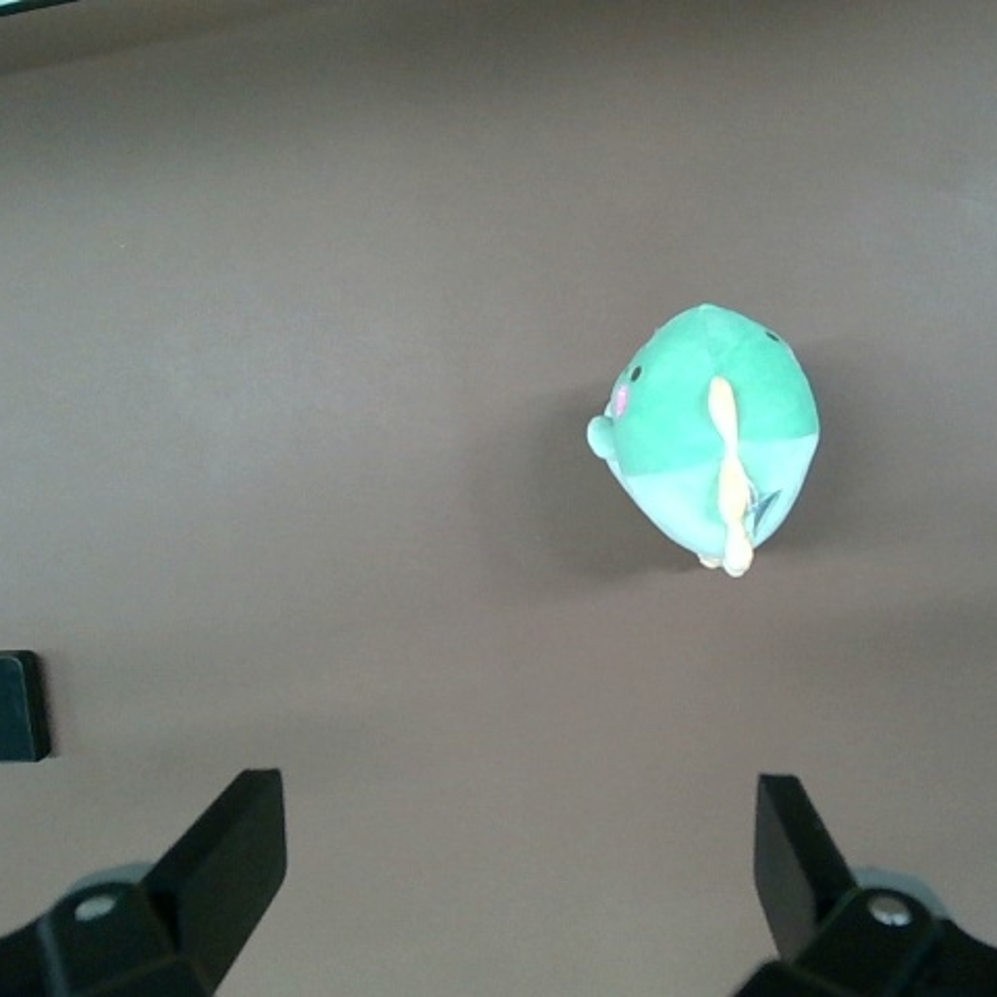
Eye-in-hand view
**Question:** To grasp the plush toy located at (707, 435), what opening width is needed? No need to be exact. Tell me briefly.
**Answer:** The breadth of the plush toy located at (707, 435) is about 11 centimetres.

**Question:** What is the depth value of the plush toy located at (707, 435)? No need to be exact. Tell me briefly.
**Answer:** Along the camera's viewing axis, the plush toy located at (707, 435) is 37 centimetres out.

